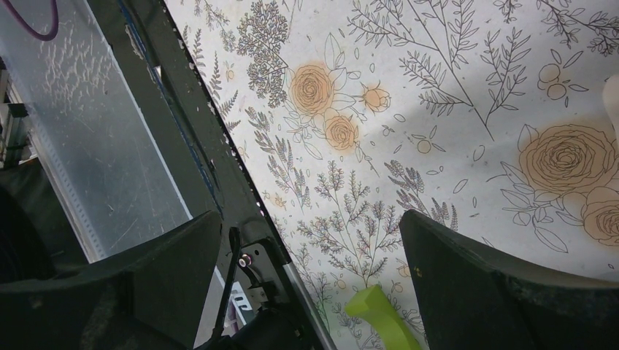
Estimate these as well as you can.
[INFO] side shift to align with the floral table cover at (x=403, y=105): 2.5 in to the right
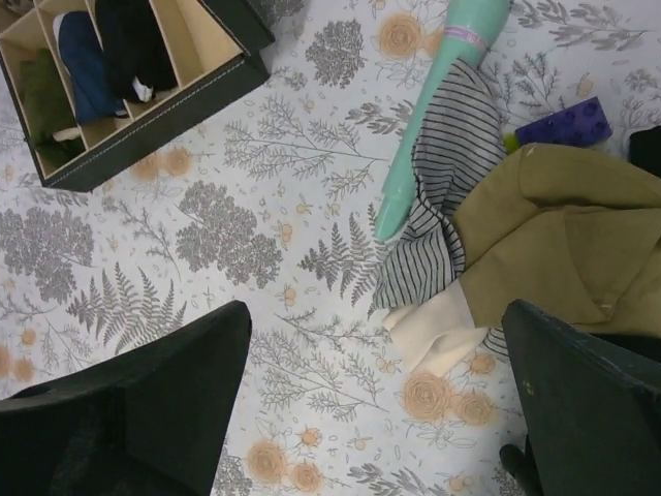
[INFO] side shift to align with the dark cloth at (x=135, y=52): 8.8 in to the left
